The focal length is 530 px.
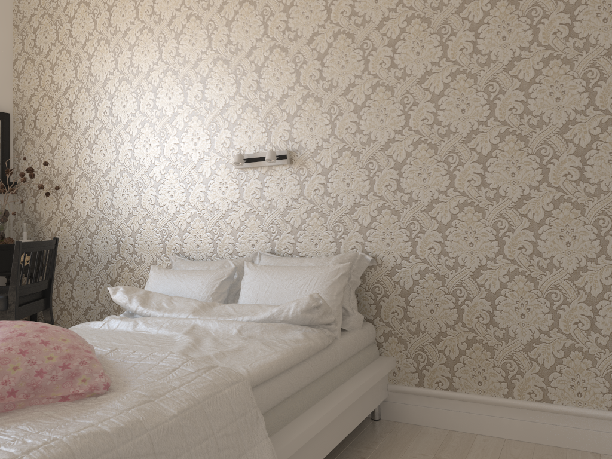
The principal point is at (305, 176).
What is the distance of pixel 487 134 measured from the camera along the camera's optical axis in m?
2.24

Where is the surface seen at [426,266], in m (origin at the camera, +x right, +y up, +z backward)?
(0.53, -0.40, -2.34)

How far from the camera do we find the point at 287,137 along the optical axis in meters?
2.70

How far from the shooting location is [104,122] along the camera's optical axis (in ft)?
11.0

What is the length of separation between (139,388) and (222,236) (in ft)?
5.17

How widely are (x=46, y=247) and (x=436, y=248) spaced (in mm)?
2097

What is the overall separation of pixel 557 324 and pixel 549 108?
86 centimetres

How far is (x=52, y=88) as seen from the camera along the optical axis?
11.8ft

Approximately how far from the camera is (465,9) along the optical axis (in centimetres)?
231

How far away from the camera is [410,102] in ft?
7.90

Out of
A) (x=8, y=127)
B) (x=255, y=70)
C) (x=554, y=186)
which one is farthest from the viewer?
(x=8, y=127)

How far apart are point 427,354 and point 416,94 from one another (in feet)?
3.81

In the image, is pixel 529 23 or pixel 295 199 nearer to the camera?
pixel 529 23

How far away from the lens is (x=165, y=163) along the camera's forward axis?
3.09m

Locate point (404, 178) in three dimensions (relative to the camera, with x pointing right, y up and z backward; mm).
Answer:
(450, -9, -2401)

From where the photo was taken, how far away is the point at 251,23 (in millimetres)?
2844

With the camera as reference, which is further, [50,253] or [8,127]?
[8,127]

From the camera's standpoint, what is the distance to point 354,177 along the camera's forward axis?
2.52 meters

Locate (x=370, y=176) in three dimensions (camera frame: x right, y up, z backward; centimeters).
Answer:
(30, 0, -248)

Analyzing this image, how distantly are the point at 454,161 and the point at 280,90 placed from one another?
3.18ft

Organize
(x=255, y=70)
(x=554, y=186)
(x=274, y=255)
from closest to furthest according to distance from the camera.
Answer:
(x=554, y=186)
(x=274, y=255)
(x=255, y=70)

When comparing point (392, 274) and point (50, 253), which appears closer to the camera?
point (392, 274)

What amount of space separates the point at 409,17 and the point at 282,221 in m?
1.16
